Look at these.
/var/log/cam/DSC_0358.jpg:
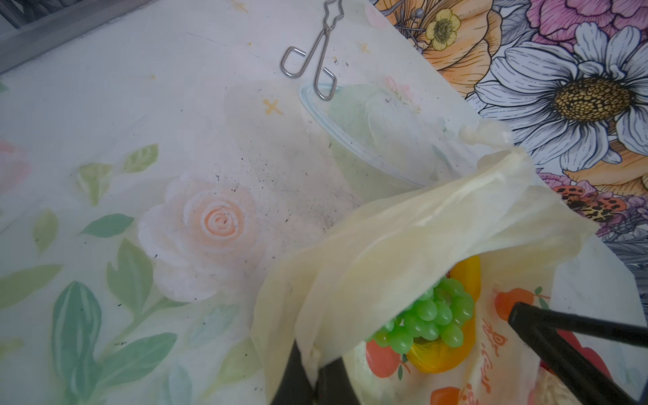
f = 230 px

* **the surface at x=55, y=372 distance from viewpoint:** 13.5 cm
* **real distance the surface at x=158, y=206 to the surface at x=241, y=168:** 7.4 cm
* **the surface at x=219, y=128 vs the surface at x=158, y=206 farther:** The surface at x=219, y=128
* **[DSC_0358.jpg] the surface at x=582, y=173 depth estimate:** 51.0 cm
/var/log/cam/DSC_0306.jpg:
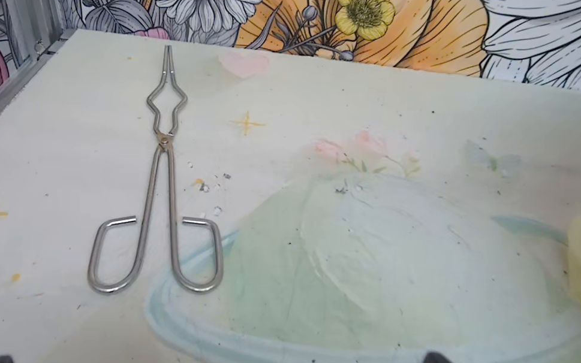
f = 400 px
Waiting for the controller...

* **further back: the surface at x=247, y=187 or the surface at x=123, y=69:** The surface at x=123, y=69
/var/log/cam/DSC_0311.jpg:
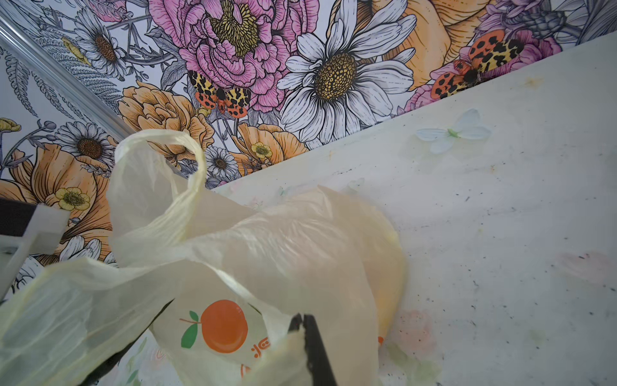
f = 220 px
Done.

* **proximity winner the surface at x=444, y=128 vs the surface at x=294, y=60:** The surface at x=444, y=128
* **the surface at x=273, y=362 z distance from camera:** 6.8 cm
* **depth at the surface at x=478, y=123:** 37.9 cm
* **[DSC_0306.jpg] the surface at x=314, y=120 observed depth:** 35.1 cm
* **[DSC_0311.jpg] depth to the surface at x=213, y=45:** 47.8 cm
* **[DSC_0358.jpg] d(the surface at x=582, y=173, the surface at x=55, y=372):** 85.3 cm
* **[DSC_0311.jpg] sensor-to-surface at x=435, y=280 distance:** 27.2 cm
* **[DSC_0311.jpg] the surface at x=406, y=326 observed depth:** 25.9 cm
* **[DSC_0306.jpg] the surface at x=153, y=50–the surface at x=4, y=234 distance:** 23.4 cm
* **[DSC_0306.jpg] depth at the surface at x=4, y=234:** 22.2 cm
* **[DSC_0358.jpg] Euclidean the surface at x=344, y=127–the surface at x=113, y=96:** 23.5 cm
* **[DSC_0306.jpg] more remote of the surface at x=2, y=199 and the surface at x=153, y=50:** The surface at x=153, y=50
